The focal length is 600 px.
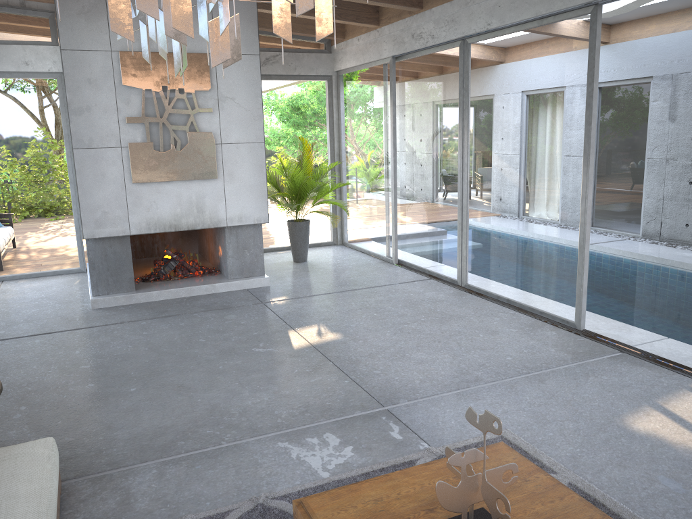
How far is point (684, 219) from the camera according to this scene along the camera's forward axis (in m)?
8.81

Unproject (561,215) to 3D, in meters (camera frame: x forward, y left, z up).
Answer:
(5.40, -1.94, 0.39)

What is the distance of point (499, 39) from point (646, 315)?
308cm

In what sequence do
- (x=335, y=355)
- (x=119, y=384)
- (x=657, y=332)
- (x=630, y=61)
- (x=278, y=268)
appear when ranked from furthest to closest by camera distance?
1. (x=630, y=61)
2. (x=278, y=268)
3. (x=657, y=332)
4. (x=335, y=355)
5. (x=119, y=384)

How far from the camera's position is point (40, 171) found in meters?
7.97

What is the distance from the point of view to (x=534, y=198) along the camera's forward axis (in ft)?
18.7

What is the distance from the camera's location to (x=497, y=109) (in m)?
6.06

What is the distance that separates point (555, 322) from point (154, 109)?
461 cm

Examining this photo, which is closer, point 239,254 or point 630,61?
point 239,254

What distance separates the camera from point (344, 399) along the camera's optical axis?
4.10 meters

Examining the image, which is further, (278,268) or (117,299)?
(278,268)

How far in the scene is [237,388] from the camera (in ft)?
14.2

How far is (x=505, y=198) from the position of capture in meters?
6.08

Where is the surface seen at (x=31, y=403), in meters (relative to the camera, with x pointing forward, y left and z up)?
(4.18, 2.19, -1.01)

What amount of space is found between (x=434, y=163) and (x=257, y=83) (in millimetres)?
2283

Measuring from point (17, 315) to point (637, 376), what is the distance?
5.95m

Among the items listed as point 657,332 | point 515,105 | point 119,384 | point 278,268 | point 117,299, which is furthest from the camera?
point 278,268

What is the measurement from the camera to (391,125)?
25.9ft

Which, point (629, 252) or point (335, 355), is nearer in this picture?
point (335, 355)

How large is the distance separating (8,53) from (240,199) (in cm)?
362

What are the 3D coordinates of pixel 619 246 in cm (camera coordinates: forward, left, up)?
(892, -407, 19)

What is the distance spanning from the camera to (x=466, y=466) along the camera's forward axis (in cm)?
213

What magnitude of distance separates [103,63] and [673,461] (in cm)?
600
